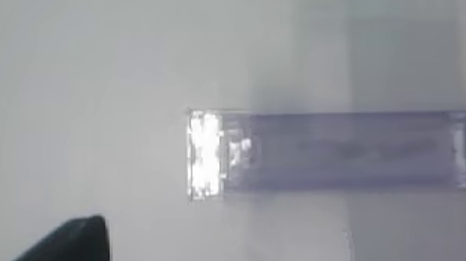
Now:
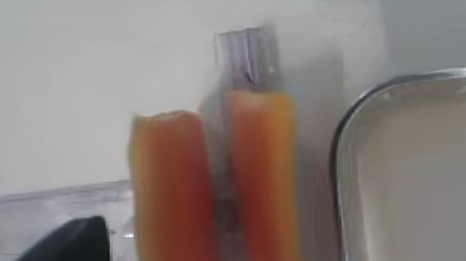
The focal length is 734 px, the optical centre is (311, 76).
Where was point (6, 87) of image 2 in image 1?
[385, 21]
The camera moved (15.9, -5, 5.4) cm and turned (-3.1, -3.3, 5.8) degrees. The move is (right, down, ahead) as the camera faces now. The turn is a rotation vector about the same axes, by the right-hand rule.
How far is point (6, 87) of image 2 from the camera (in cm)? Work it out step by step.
Match in image 1: (385, 21)
Lens distortion: small
Without the rotation = (385, 21) rotated by (3.1, 3.3, -5.8) degrees = (420, -29)
Disparity in x = 420 - 6 = 414 px
Pixels from centre = 420 - 311 = 109 px
Depth = (focal length × move right - pixels from centre × move ahead) / disparity = (734 × 15.9 - 109 × 5.4) / 414 = (11670.6 - 588.6) / 414 = 11082 / 414 = 26.8 cm
